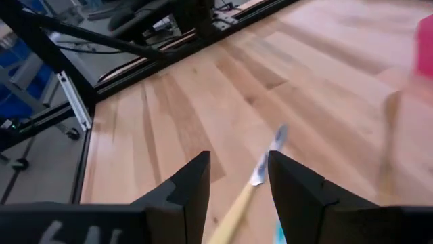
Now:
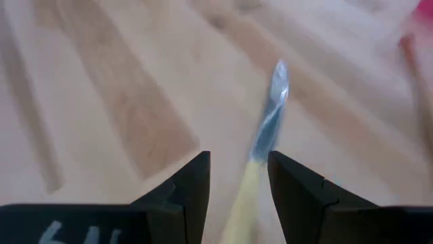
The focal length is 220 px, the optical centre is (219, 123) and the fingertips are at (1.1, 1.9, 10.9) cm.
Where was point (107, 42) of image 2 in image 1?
[189, 119]
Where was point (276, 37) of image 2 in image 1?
[286, 105]
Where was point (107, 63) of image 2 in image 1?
[187, 131]
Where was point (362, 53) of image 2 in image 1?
[349, 112]
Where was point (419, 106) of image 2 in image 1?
[384, 155]
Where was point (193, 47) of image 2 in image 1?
[233, 118]
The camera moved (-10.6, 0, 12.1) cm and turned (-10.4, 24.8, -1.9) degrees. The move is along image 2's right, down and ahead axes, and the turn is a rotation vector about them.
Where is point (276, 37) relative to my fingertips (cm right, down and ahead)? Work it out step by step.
In image 1: (286, 105)
Lens distortion: small
With the camera's turn undone = (286, 105) rotated by (10.4, -24.8, 1.9) degrees = (190, 65)
Parallax in x = 190 - 276 = -86 px
Pixels from centre = 190 - 219 = -29 px
Depth = (focal length * move right - pixels from centre * move ahead) / parallax = (220 * (-10.6) - (-29) * 12.1) / (-86) = (-2332 - (-350.9)) / (-86) = -1981.1 / (-86) = 23.0 cm
Right of the camera = (x - centre x) * depth / focal length = (276 - 219) * 23.0 / 220 = 6.0 cm
Down from the camera = (y - centre y) * depth / focal length = (37 - 123) * 23.0 / 220 = -9.0 cm
From the fingertips = (right, down, depth) - fingertips = (6.0, -9.0, 23.0) - (1.1, 1.9, 10.9) = (4.9, -10.9, 12.1) cm
If I closed now, would that point be between the fingertips? no
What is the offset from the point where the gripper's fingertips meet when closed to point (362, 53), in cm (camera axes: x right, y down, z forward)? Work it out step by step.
In image 1: (349, 112)
Lens distortion: small
With the camera's turn undone = (349, 112) rotated by (10.4, -24.8, 1.9) degrees = (243, 77)
Parallax in x = 243 - 362 = -119 px
Pixels from centre = 243 - 219 = 24 px
Depth = (focal length * move right - pixels from centre * move ahead) / parallax = (220 * (-10.6) - 24 * 12.1) / (-119) = (-2332 - 290.4) / (-119) = -2622.4 / (-119) = 22.0 cm
Right of the camera ~ 14.5 cm
Down from the camera ~ -7.0 cm
From the fingertips = (right, down, depth) - fingertips = (14.5, -7.0, 22.0) - (1.1, 1.9, 10.9) = (13.4, -8.9, 11.1) cm
If I closed now, would that point be between the fingertips? no
